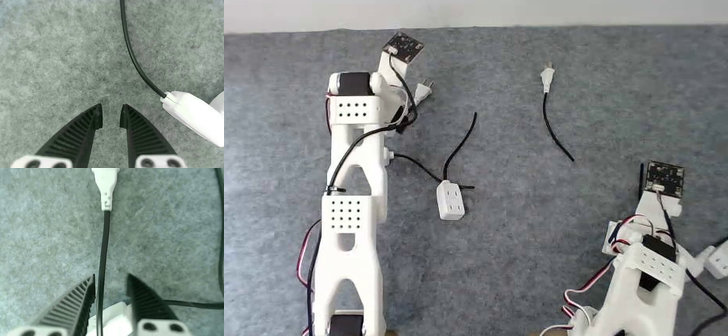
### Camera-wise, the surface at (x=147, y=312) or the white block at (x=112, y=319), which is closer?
the surface at (x=147, y=312)

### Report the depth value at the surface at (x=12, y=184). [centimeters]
16.2 centimetres

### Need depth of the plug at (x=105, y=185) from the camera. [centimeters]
14.1 centimetres

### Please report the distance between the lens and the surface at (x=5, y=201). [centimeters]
16.5 centimetres

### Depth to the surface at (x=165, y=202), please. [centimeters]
14.6 centimetres

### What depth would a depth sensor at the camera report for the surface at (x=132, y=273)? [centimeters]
15.6 centimetres

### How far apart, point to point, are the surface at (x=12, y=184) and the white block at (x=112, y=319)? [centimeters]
16.4 centimetres

